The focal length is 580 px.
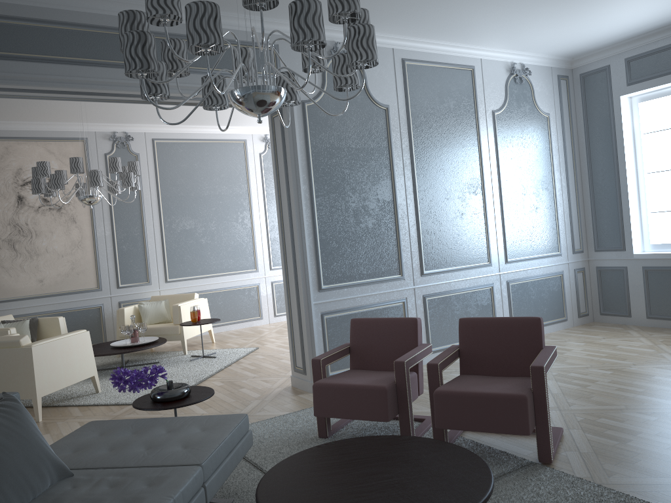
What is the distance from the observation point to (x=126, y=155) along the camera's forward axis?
720cm

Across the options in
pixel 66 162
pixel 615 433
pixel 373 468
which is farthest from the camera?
pixel 66 162

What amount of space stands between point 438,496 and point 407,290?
2.90 metres

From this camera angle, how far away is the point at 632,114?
576 cm

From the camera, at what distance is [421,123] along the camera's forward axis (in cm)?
497

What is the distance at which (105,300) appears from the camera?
276 inches

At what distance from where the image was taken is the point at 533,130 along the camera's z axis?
573 centimetres

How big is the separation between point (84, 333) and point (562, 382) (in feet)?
12.3

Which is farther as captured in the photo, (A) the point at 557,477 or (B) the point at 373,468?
(A) the point at 557,477

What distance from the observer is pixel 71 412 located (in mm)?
4391

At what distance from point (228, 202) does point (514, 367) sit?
18.0 ft

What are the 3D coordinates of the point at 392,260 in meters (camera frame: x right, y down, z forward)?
(0.46, 0.16, 4.74)

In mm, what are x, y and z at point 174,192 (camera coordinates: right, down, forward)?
(-2076, -626, 7498)

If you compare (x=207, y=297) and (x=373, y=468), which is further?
(x=207, y=297)

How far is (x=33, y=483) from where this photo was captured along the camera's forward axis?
192 cm

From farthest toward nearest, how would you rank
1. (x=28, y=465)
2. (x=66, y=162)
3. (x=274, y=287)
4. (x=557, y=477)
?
1. (x=274, y=287)
2. (x=66, y=162)
3. (x=557, y=477)
4. (x=28, y=465)

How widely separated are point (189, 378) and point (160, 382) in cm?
24

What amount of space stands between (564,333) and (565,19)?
2882mm

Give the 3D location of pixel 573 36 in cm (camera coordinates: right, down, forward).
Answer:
(215, -185, 523)

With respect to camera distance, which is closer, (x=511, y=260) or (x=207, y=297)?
(x=511, y=260)

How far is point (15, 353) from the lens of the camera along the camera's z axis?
168 inches

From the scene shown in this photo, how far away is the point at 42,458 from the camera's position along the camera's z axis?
1.99 meters

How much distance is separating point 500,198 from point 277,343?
2.90 meters
